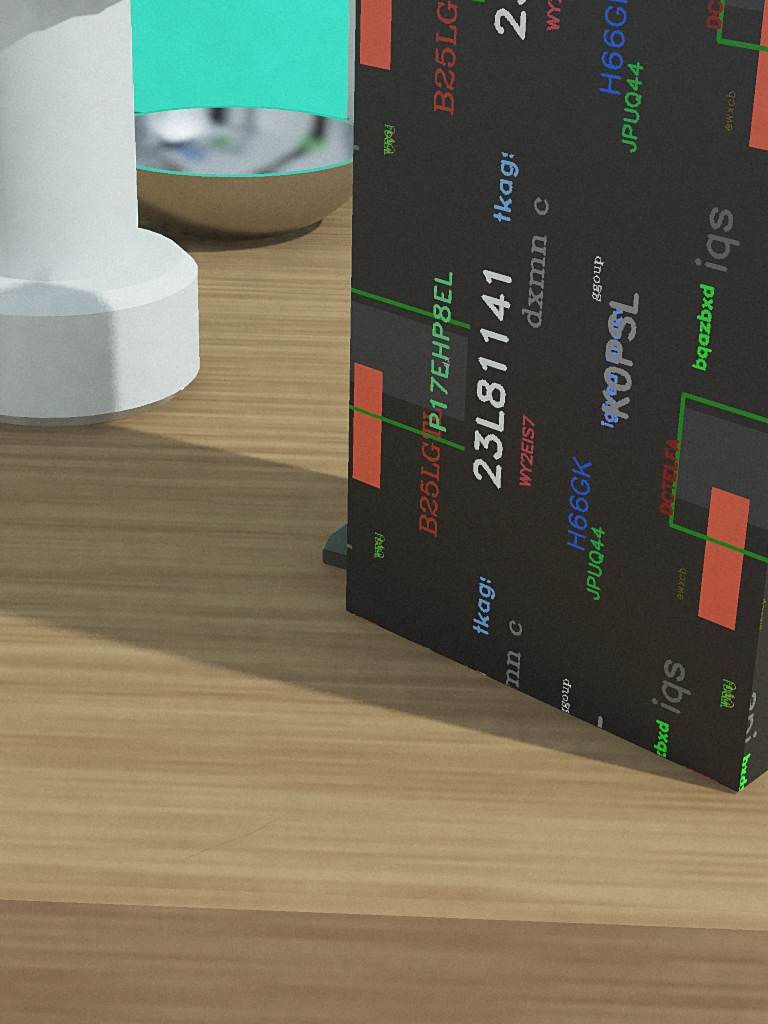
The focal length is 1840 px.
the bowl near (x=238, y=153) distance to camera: 67.0 centimeters
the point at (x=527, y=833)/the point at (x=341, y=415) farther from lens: The point at (x=341, y=415)
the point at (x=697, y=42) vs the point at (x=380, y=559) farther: The point at (x=380, y=559)
